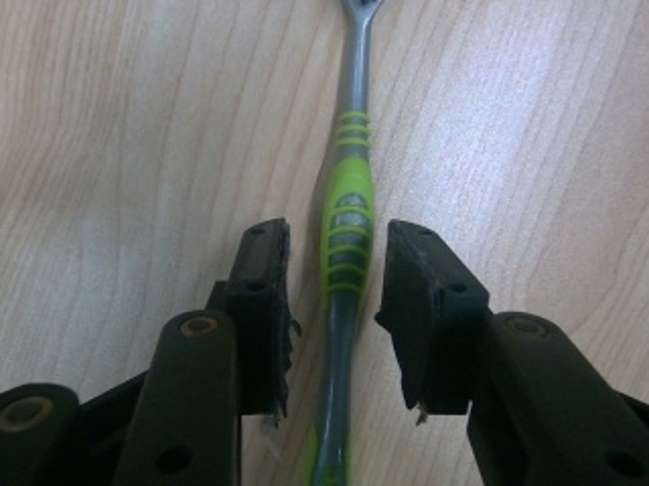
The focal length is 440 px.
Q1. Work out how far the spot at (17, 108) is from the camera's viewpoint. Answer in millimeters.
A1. approximately 110 millimeters

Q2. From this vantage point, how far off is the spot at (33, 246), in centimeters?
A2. approximately 11.3 centimeters

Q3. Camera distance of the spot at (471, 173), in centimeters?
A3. approximately 11.9 centimeters

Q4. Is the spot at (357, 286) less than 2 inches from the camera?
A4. no

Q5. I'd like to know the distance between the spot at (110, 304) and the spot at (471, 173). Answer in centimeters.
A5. approximately 10.4 centimeters

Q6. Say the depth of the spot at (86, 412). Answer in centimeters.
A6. approximately 6.0 centimeters

